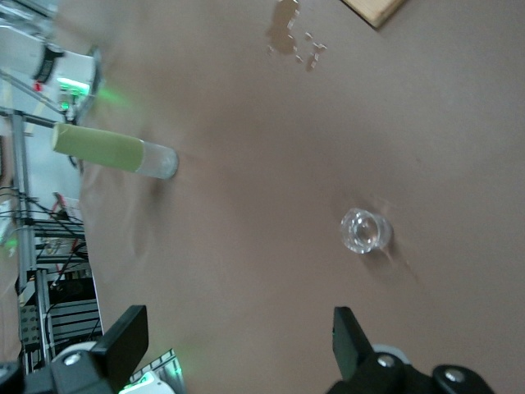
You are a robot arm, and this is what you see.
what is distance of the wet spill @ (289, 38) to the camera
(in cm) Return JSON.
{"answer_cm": 55}
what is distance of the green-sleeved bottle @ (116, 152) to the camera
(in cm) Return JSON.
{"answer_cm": 60}
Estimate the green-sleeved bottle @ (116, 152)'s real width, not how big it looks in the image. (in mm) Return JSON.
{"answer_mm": 67}
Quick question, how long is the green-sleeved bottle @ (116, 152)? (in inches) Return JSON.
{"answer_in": 9}
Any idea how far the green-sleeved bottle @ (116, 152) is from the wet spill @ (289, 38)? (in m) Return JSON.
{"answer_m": 0.38}
